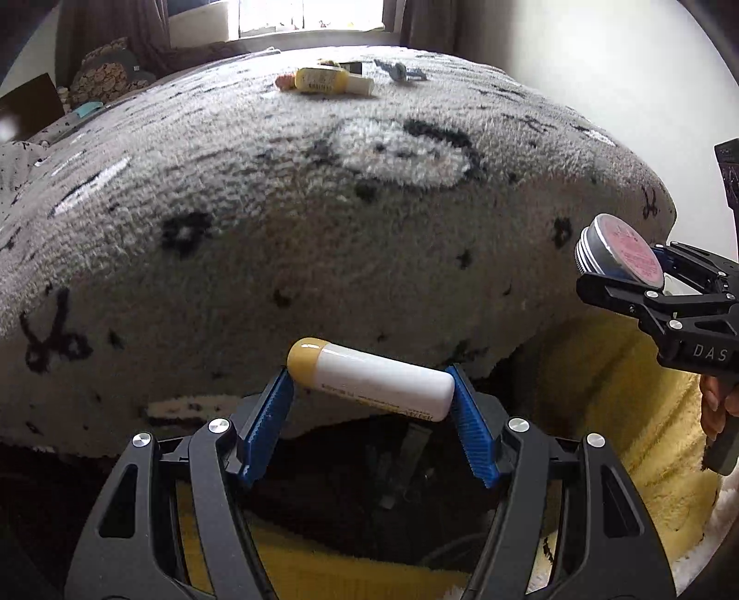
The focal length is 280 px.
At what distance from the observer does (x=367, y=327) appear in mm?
157

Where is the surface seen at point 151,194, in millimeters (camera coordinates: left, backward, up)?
(124, -118, 58)

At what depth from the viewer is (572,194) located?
173 mm

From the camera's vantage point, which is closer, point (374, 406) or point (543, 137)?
point (374, 406)

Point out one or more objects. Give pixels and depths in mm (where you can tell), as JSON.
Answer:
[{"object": "white tube", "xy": [374, 384], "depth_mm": 99}, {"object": "grey fleece blanket", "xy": [277, 208], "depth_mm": 123}, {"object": "tin", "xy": [617, 252]}]

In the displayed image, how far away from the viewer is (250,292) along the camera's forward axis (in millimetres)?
123

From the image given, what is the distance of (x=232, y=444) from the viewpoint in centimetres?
6.7

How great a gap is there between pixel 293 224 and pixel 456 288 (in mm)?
97

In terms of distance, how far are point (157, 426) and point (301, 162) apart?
0.212m

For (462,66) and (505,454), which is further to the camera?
(462,66)

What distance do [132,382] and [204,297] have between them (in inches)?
3.22

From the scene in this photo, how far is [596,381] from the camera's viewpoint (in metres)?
0.275

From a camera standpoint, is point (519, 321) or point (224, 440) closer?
point (224, 440)

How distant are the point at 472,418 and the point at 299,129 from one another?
0.180 metres

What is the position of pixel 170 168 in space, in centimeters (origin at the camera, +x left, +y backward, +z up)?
(12.5, -13.1, 8.0)

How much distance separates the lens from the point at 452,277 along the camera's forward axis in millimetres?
156

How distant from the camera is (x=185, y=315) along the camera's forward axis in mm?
116

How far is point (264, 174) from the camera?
0.129 metres
